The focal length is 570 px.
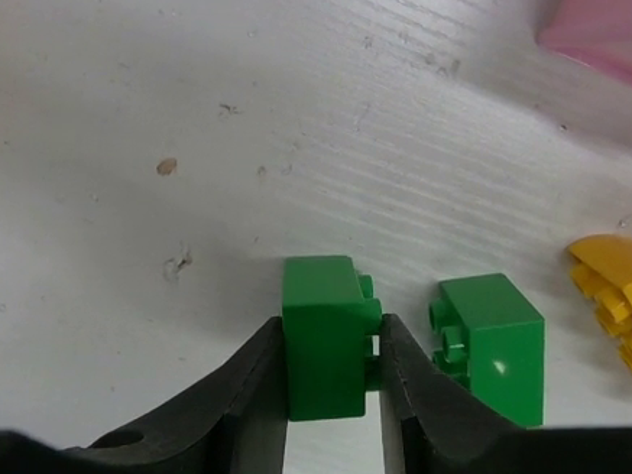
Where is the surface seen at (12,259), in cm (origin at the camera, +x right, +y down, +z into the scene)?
(-8.2, 0.6, 16.0)

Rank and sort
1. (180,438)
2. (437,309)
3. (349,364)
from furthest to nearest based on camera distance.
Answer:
(437,309) > (349,364) > (180,438)

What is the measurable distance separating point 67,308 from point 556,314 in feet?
0.469

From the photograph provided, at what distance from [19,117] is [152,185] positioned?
3.6cm

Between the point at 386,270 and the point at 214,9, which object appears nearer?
the point at 214,9

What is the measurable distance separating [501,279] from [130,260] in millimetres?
104

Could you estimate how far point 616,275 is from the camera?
13.9 centimetres

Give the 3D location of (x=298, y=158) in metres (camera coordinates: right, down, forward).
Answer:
(-0.004, -0.021, 0.153)

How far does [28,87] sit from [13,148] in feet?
0.053

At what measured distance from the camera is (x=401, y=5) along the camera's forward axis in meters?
0.142

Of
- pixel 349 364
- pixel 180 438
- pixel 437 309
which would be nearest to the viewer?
pixel 180 438

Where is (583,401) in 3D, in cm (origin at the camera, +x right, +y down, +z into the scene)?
(8.7, 5.4, 17.8)

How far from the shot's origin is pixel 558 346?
6.78 inches

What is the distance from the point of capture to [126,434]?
3.01 inches

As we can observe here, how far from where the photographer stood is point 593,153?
6.08 inches

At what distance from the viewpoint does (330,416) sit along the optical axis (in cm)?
13.9

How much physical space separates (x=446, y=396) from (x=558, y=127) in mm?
96

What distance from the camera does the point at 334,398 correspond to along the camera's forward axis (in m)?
0.137

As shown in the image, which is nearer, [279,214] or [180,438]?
[180,438]

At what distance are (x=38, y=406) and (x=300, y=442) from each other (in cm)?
7.9

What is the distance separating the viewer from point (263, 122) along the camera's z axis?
0.150 meters

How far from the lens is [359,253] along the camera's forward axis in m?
0.161

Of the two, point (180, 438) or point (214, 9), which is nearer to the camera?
point (180, 438)
